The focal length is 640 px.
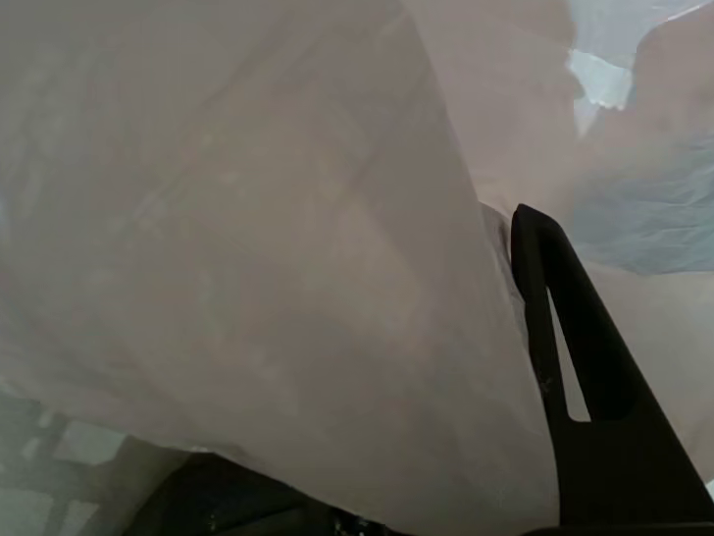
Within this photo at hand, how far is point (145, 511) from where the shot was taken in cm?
78.0

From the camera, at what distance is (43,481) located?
0.845 m

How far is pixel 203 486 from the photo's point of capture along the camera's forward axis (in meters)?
0.733

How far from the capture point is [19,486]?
2.785 ft

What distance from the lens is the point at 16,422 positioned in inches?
31.66

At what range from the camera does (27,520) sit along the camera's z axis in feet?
2.866

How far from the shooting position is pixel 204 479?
0.747 meters

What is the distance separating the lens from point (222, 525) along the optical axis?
638mm

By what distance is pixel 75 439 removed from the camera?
819mm
